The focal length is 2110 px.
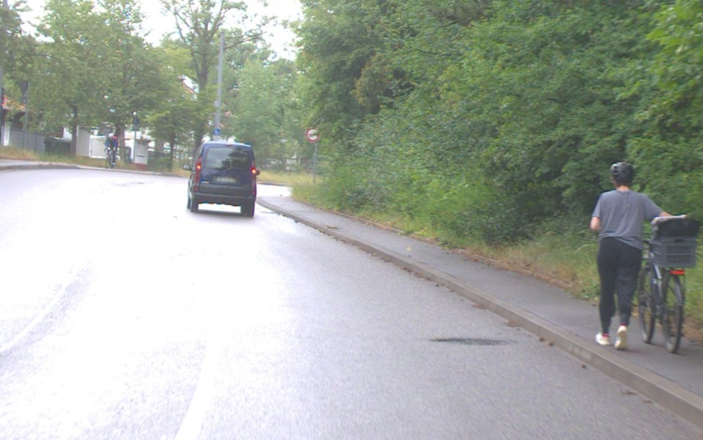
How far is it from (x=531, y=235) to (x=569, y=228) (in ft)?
8.87

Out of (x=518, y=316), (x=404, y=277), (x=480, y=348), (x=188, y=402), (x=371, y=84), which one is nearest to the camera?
(x=188, y=402)

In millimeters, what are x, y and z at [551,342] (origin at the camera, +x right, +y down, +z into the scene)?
(1825, 1110, 19194)

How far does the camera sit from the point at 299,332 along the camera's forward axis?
792 inches

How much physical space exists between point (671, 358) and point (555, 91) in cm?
1149

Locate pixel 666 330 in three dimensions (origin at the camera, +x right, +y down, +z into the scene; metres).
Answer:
(2.77, 0.96, 18.45)

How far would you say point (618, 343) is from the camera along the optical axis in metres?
18.3

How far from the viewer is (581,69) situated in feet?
89.5

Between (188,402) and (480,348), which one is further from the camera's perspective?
(480,348)

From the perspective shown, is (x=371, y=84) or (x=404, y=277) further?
(x=371, y=84)

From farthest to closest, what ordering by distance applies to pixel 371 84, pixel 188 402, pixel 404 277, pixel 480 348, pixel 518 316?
pixel 371 84, pixel 404 277, pixel 518 316, pixel 480 348, pixel 188 402

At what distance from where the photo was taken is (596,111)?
27501 mm

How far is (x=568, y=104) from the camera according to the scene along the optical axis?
27.5 m

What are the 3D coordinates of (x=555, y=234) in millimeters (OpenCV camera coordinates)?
(3112, 227, 32074)

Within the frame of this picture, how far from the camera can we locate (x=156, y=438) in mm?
12516

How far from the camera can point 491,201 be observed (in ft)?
125

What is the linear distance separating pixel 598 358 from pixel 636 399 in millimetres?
3173

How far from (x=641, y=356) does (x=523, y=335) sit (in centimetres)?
330

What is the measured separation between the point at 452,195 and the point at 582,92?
14.1 meters

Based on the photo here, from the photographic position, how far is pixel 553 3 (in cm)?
2940

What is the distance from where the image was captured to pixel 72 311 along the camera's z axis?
851 inches

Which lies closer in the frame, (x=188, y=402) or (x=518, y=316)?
(x=188, y=402)

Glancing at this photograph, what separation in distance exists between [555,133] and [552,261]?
2950mm
